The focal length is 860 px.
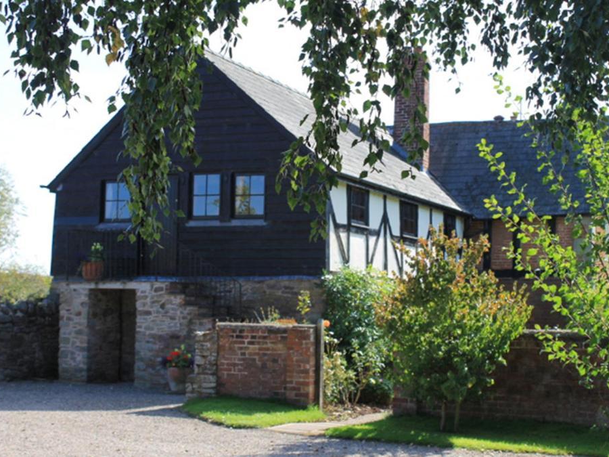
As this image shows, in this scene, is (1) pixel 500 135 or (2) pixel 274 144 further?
(1) pixel 500 135

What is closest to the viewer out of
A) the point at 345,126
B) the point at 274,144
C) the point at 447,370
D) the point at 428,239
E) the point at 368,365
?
the point at 345,126

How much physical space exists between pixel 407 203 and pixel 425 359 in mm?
10429

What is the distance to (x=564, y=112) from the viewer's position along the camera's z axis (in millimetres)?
6775

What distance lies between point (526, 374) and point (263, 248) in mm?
7568

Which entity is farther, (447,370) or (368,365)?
(368,365)

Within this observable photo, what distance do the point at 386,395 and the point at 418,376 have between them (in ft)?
12.5

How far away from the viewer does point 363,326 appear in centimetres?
1672

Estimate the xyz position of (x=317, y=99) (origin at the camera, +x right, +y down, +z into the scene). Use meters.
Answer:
(0.09, -0.91, 6.08)

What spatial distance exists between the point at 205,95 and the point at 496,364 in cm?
978

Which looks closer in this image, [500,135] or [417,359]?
[417,359]

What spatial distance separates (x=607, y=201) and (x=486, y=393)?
21.0 feet

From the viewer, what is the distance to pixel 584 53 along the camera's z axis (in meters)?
6.14

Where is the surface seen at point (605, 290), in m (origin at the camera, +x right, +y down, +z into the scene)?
(2.12, 0.44, 6.06)

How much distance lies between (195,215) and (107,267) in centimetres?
218

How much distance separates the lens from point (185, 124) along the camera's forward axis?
641 centimetres

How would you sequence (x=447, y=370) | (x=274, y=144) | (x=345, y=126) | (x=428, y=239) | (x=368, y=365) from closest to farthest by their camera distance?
(x=345, y=126)
(x=447, y=370)
(x=368, y=365)
(x=274, y=144)
(x=428, y=239)

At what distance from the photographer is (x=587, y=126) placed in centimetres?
637

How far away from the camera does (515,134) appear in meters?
28.0

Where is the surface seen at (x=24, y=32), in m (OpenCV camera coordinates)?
(-1.88, -1.31, 5.81)

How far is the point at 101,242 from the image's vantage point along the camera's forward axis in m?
18.7

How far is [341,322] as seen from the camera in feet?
55.0

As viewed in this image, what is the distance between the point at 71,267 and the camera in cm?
1903
